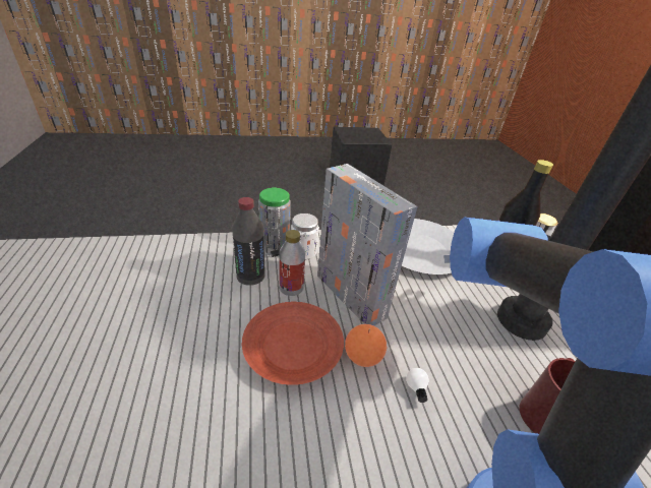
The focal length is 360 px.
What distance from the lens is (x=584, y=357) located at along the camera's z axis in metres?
0.307

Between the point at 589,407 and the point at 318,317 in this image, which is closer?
the point at 589,407

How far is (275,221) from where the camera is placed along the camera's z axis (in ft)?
2.852

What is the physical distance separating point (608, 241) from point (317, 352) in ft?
7.706

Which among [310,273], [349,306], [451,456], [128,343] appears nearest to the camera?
[451,456]

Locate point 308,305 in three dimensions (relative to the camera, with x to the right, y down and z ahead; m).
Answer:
(-0.035, 0.129, 0.749)

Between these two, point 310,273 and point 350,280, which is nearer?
point 350,280

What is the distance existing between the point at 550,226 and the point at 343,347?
1.999 feet

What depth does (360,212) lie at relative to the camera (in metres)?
0.643

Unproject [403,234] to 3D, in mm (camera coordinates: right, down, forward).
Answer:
(135, -17, 618)

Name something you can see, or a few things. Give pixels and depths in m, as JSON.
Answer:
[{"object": "box", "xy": [362, 241], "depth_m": 0.664}, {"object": "bulb", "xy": [418, 383], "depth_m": 0.612}, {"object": "plate", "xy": [292, 343], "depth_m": 0.691}, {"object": "bottle", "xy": [292, 264], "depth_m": 0.743}]

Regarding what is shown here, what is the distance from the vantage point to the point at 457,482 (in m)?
0.522

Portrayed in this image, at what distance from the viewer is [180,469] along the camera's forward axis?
1.666ft

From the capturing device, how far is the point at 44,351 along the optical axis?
25.21 inches

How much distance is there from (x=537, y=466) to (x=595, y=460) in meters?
0.055

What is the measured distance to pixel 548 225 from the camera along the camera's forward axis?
34.52 inches

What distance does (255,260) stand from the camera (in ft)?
2.550

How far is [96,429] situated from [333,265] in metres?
0.495
